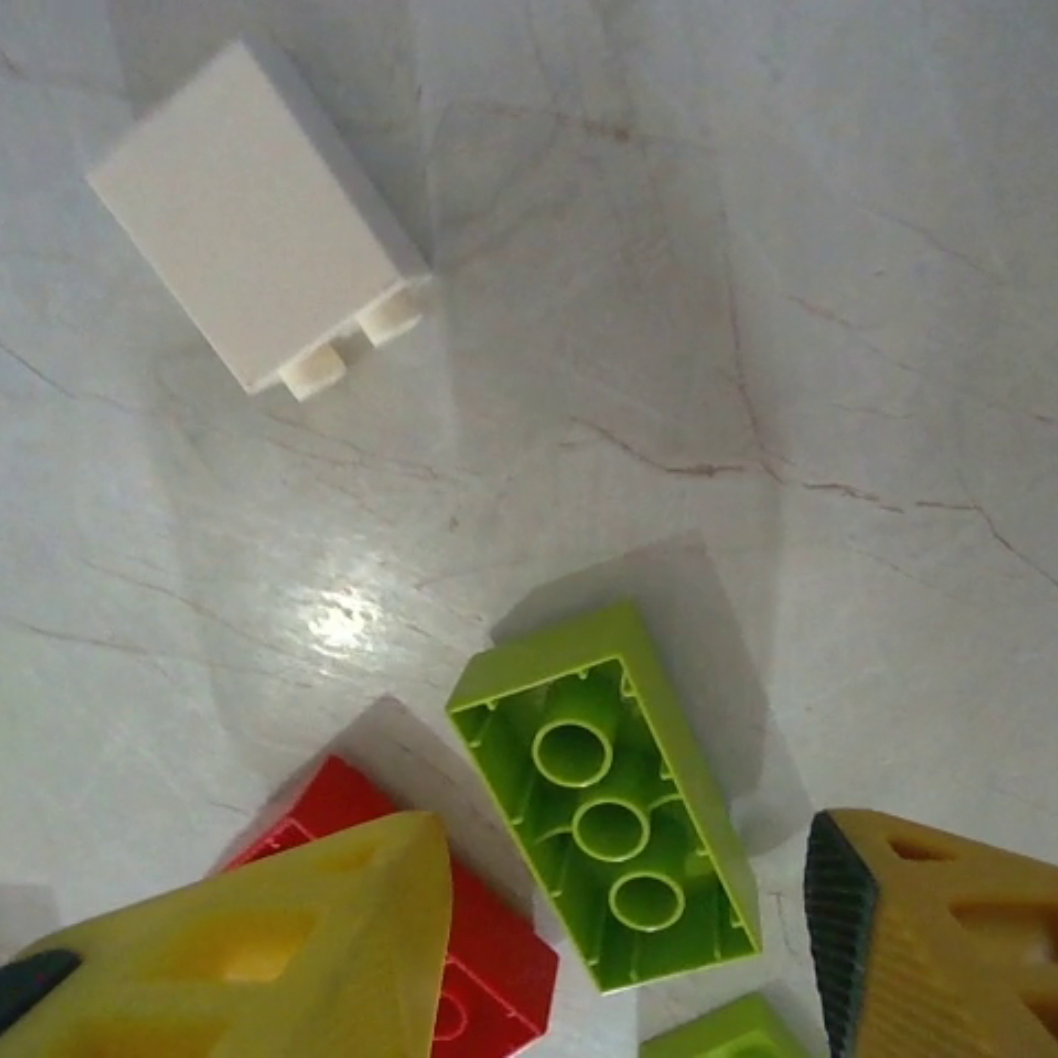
Question: What's the white lego at [236, 186]'s width (mm)? No need to be exact. Say it as you would aloud.
Answer: Thirty-three millimetres

Question: Of the two, the white lego at [236, 186] and the red lego at [501, 970], which is closest to the camera?
Answer: The white lego

Question: For this image, determine the depth of the lime green lego at [569, 721]. In mm, please. No need to be exact. Say it as you would aloud.
Answer: One hundred thirty-nine millimetres

